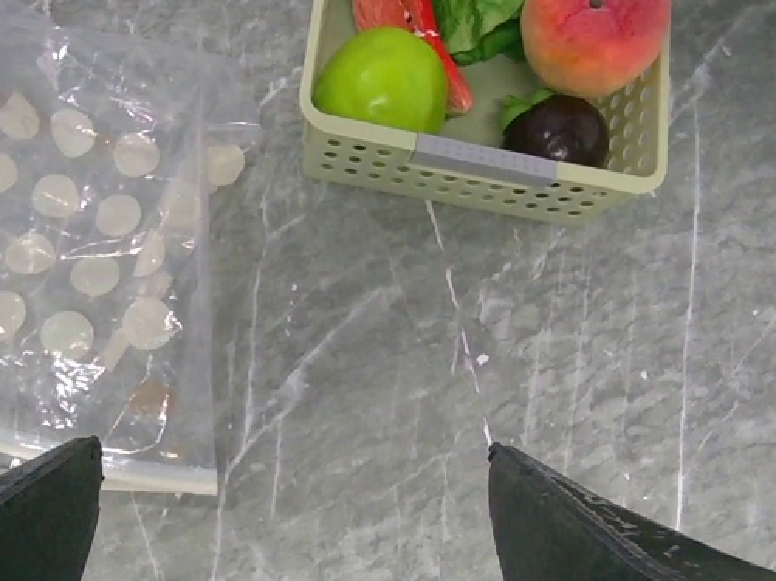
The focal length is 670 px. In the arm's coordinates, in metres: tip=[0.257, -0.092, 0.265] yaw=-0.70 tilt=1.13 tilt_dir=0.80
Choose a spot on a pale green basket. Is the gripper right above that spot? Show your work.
Pale green basket: at (451, 169)
Going straight down, the gripper lands at: (249, 504)
Offset right in the picture ≈ 0.103 m
Offset up in the picture ≈ 0.182 m
Picture right, in the arm's axes = (cos(yaw), sin(yaw)) = (cos(-0.70), sin(-0.70)) = (0.765, -0.644)
Picture up, in the arm's axes = (-sin(yaw), cos(yaw)) = (0.644, 0.765)
Move = offset right × picture right + offset up × picture up = 0.103 × (0.765, -0.644) + 0.182 × (0.644, 0.765) = (0.196, 0.073) m
New position = tip + move = (0.257, -0.092) + (0.196, 0.073) = (0.453, -0.019) m
Distance to move = √(0.196² + 0.073²) = 0.209 m
Lined up (within 0.02 m)? 0.209 ≥ 0.02, so no
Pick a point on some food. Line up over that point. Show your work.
Food: at (383, 84)
Going straight down, the gripper lands at: (249, 504)
Offset right in the picture ≈ 0.063 m
Offset up in the picture ≈ 0.225 m
Picture right, in the arm's axes = (cos(yaw), sin(yaw)) = (cos(-0.70), sin(-0.70)) = (0.765, -0.644)
Picture up, in the arm's axes = (-sin(yaw), cos(yaw)) = (0.644, 0.765)
Move = offset right × picture right + offset up × picture up = 0.063 × (0.765, -0.644) + 0.225 × (0.644, 0.765) = (0.193, 0.132) m
New position = tip + move = (0.257, -0.092) + (0.193, 0.132) = (0.450, 0.040) m
Distance to move = √(0.193² + 0.132²) = 0.234 m
Lined up to begin with (within 0.02 m)? 0.234 ≥ 0.02, so no
